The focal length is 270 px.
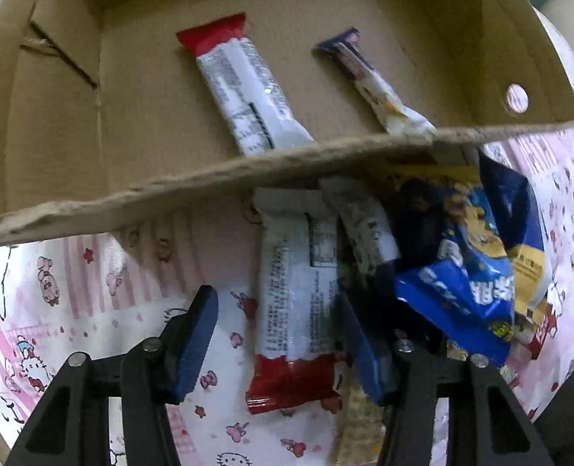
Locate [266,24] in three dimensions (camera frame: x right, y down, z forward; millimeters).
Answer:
(-12, -132, 133)

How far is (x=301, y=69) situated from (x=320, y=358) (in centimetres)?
15.3

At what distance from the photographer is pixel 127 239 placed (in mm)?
121

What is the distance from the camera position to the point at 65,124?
0.085 m

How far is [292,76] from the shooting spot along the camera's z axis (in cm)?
13.6

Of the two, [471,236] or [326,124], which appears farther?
[326,124]

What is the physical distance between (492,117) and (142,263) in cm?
25.0

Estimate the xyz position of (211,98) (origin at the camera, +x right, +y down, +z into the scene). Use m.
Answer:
(-0.040, -0.073, 0.129)

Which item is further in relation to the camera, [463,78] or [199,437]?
[463,78]

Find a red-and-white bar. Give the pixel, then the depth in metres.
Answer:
(245, 88), 0.121 metres

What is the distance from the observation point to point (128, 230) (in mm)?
122

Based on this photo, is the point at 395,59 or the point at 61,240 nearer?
the point at 61,240

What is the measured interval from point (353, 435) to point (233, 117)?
17.0 cm

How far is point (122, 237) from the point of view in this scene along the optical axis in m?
0.121

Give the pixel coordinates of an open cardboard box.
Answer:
[35, 119]

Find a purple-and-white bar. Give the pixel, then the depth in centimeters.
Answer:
[371, 79], 13.1 centimeters

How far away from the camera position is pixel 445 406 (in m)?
0.113

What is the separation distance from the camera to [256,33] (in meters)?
0.132

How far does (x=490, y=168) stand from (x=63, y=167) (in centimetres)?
23.8

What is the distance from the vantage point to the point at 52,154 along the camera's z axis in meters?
0.075
